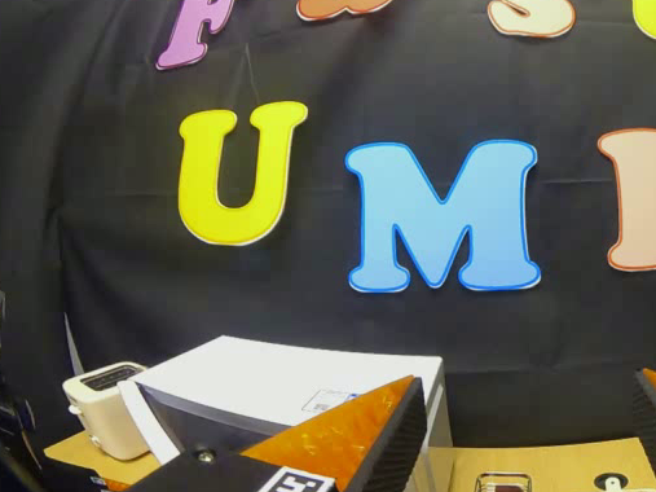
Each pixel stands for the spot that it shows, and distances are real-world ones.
Report the point-to-point distance between point (518, 409) and point (406, 272). Tell me briefly.
=> Best guess: 0.348 metres.
Need depth of point (518, 409) from the camera. Tell me briefly.
=> Roughly 0.640 metres from the viewpoint.
Please report the distance between the lens and point (233, 203). Answer in a sentence.
=> Point (233, 203) sits about 0.809 metres away.
distance from camera to point (342, 22)? Answer in a sentence.
=> That's 0.734 metres.
Which is farther out, point (185, 288) or point (368, 289)? Tell me briefly.
=> Looks like point (185, 288).
Please determine how far apart point (368, 289) and point (233, 203) are. Tell me briefly.
=> Around 0.322 metres, point to point.
how far away is point (507, 66) from the camera in this shot
Tell me briefly.
=> Around 0.638 metres.
